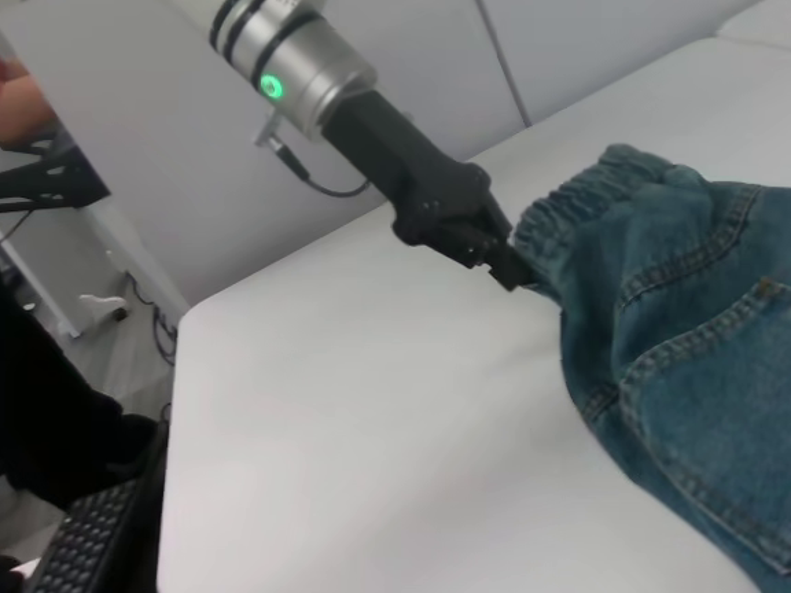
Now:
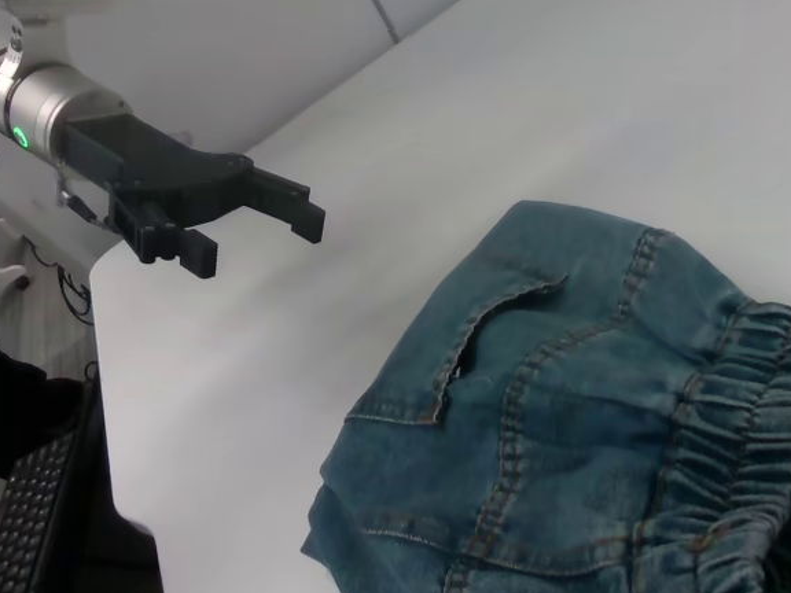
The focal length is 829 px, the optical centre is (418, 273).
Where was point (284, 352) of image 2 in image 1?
[367, 439]
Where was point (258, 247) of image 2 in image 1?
[355, 319]
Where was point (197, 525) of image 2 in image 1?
out of view
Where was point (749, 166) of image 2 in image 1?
out of view
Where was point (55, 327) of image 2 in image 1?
[141, 363]
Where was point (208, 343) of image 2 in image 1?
[287, 415]
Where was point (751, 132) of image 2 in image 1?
out of view
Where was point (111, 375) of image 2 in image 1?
[183, 432]
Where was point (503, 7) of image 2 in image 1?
[645, 104]
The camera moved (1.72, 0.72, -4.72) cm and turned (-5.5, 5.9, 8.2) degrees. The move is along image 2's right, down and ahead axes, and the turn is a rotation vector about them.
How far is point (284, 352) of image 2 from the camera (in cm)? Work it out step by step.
Same point in image 1: (367, 439)
Lens distortion: small
Without the rotation = (367, 439) rotated by (5.5, -5.9, -8.2) degrees = (301, 371)
Shift in y = 371 - 352 = 19 px
Pixels from centre = 371 - 273 = 98 px
Depth = (focal length * move down - pixels from centre * move ahead) / shift = (829 * 0.72 - 98 * (-4.72)) / 19 = (596.88 - (-462.56)) / 19 = 1059.44 / 19 = 55.8 cm
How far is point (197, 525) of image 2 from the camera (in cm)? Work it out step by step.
Same point in image 1: out of view, so can't triangulate
Depth by eye: about 47.2 cm
